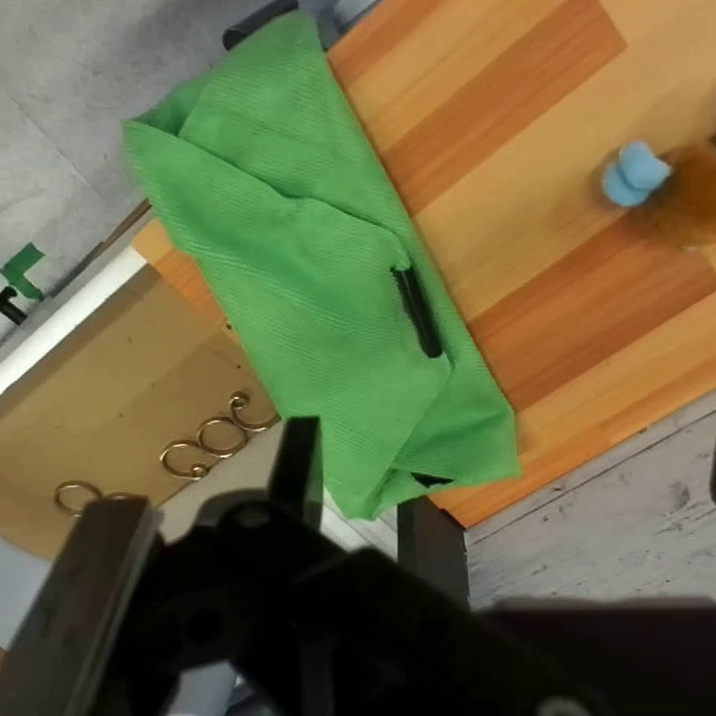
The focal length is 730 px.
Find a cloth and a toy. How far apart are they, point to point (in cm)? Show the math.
Cloth: at (325, 230), depth ≈ 32.1 cm
Toy: at (696, 198), depth ≈ 29.3 cm
Gap in the image plane ≈ 15.2 cm
Depth gap = 32.1 − 29.3 = 2.8 cm
Straight-line distance = √(gap in the image plane² + depth gap²) = √(15.2² + 2.8²) = 15.5 cm
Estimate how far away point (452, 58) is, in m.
0.292
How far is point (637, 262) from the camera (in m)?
0.333
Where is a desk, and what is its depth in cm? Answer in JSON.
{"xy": [508, 89], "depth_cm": 29.7}
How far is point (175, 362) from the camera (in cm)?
47.8
